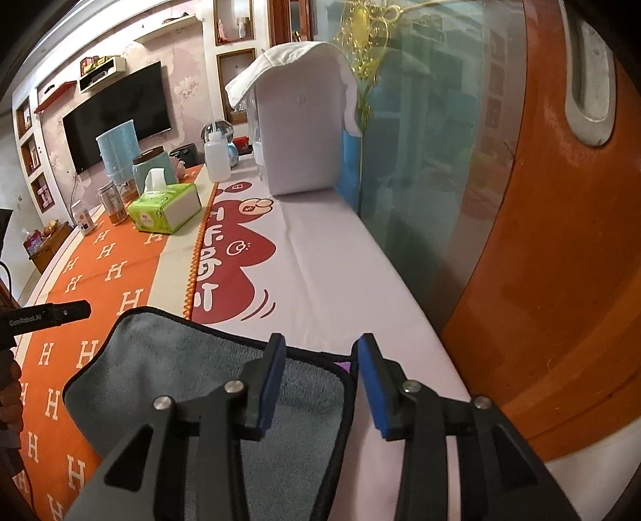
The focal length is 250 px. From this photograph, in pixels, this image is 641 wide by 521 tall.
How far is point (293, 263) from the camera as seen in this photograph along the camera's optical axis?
325 mm

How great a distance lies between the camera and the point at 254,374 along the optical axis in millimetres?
85

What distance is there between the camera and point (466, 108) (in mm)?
197

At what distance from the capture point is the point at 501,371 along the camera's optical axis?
157 millimetres

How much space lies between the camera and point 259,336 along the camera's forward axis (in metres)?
0.244

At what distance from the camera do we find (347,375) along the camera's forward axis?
194 mm

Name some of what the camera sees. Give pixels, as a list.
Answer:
- glass tank [433,140]

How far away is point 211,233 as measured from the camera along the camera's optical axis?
1.273ft

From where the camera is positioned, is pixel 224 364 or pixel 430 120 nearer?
pixel 224 364

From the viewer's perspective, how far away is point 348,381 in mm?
189

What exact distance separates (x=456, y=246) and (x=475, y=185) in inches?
3.13

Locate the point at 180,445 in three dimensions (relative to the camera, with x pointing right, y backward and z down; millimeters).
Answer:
(-46, -56, 55)

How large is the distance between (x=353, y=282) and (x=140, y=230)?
45.1 cm

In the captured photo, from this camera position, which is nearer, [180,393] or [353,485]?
[353,485]

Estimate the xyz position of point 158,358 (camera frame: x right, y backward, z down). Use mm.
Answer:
(-176, -211, 89)

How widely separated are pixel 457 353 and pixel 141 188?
703mm

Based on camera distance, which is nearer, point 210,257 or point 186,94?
point 210,257

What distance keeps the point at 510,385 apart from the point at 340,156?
1.434 feet
